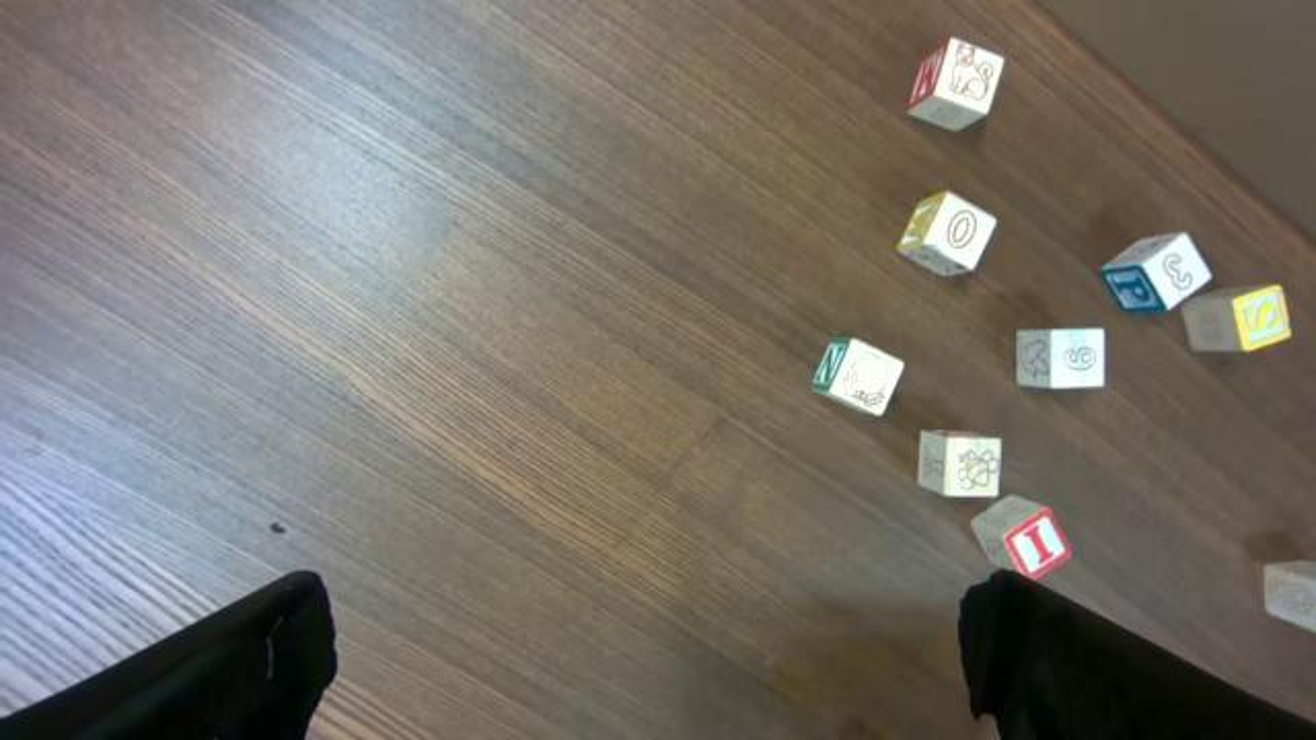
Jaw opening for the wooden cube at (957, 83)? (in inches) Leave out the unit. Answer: 1.6
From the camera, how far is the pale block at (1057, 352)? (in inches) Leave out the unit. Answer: 13.4
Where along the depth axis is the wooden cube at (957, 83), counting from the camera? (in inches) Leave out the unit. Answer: 12.9
